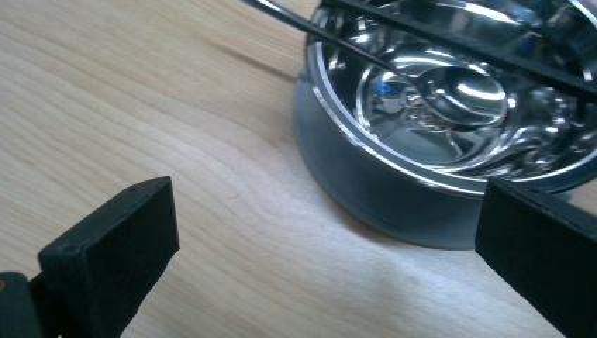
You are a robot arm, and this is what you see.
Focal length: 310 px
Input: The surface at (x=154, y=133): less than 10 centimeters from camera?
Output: No.
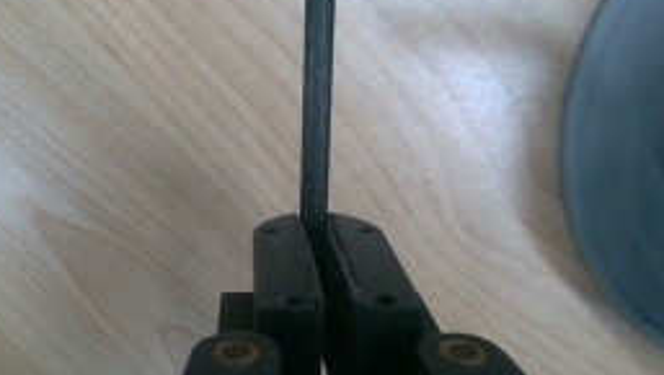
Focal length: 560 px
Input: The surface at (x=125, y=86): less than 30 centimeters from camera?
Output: Yes.
